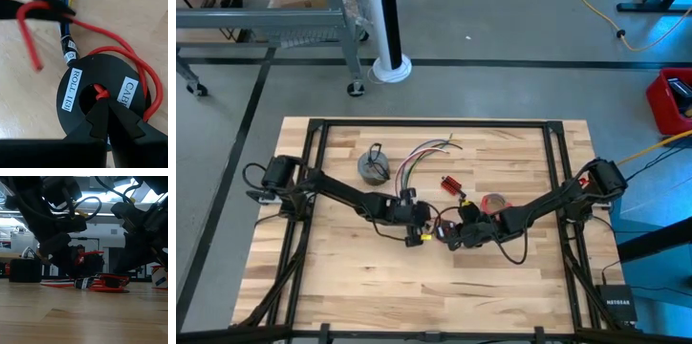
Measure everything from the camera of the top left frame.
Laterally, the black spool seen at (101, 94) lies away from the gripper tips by 0.005 metres left.
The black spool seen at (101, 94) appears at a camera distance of 0.107 metres.
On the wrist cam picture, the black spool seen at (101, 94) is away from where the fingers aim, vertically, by 0.006 metres up.
